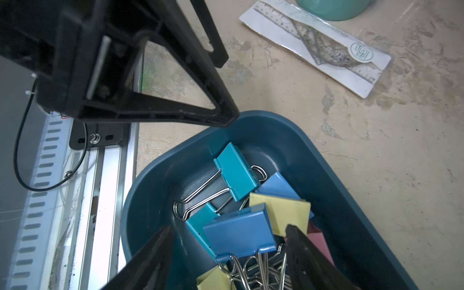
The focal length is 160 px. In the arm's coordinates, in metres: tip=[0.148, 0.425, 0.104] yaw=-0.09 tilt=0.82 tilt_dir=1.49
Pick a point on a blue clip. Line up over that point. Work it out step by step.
Blue clip: pixel (238, 235)
Where the gripper would land: (230, 228)
Gap right in the image ≈ 0.006 m
Gap up in the image ≈ -0.004 m
Image right, in the arm's axes = (cos(yaw), sin(yaw)) = (cos(-0.09), sin(-0.09)) = (0.996, -0.090)
Image up, in the arm's axes = (-sin(yaw), cos(yaw)) = (0.090, 0.996)
Move = gap right × image right + gap up × image up = 0.006 × (0.996, -0.090) + (-0.004) × (0.090, 0.996) = (0.006, -0.005) m
Target = tip + move = (0.148, 0.425) + (0.006, -0.005) = (0.154, 0.420) m
Distance to move = √(0.006² + (-0.005)²) = 0.008 m
Lined up before moving (within 0.02 m)? 0.008 < 0.02, so yes
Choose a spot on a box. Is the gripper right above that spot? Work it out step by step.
Box: pixel (276, 131)
Where the gripper would land: (230, 228)
Gap right in the image ≈ 0.043 m
Gap up in the image ≈ 0.079 m
Image right, in the arm's axes = (cos(yaw), sin(yaw)) = (cos(-0.09), sin(-0.09)) = (0.996, -0.090)
Image up, in the arm's axes = (-sin(yaw), cos(yaw)) = (0.090, 0.996)
Move = gap right × image right + gap up × image up = 0.043 × (0.996, -0.090) + 0.079 × (0.090, 0.996) = (0.050, 0.075) m
Target = tip + move = (0.148, 0.425) + (0.050, 0.075) = (0.198, 0.500) m
Distance to move = √(0.050² + 0.075²) = 0.090 m
Lined up (within 0.02 m)? 0.090 ≥ 0.02, so no
